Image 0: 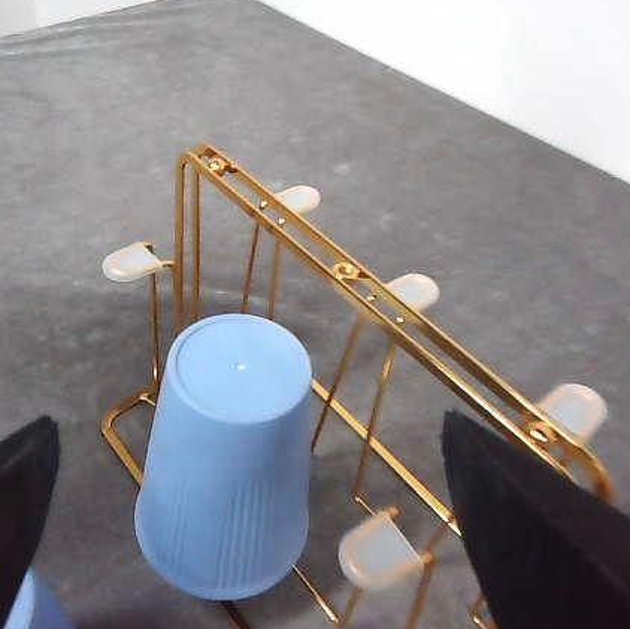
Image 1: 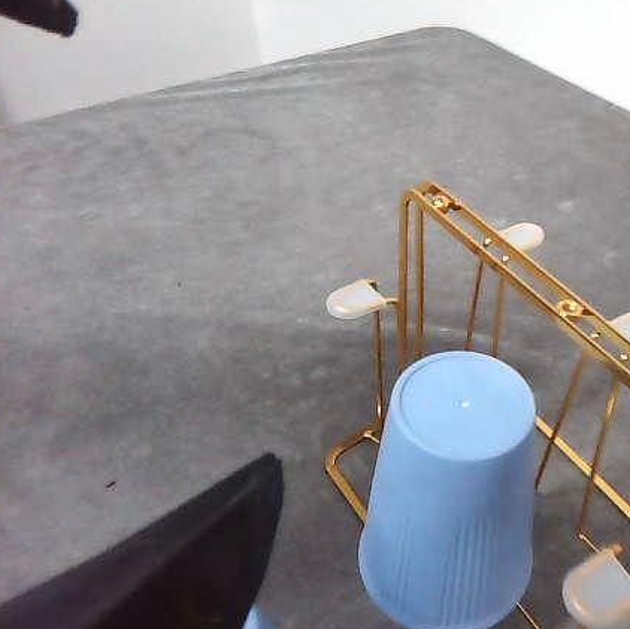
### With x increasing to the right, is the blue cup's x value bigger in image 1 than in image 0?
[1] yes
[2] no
[1] yes

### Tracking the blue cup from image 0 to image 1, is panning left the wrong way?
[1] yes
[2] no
[1] yes

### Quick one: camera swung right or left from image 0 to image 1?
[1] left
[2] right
[1] left

